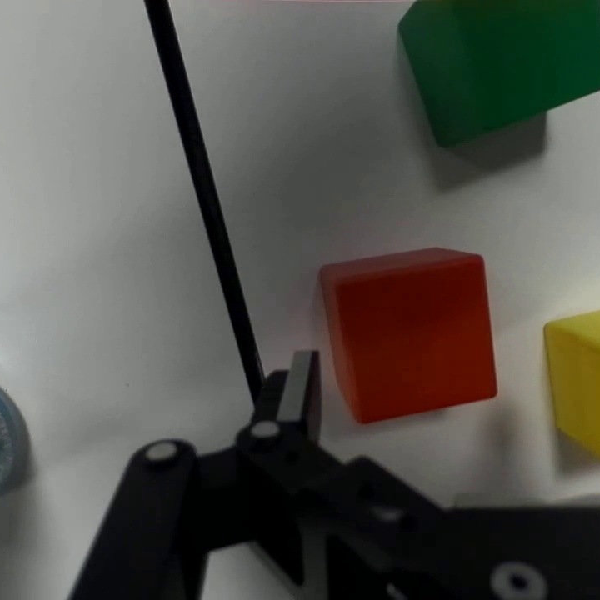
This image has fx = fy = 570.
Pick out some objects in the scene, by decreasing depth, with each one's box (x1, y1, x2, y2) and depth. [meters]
1. thin black rod: [145, 0, 263, 400], 0.205 m
2. red cube: [321, 248, 498, 423], 0.181 m

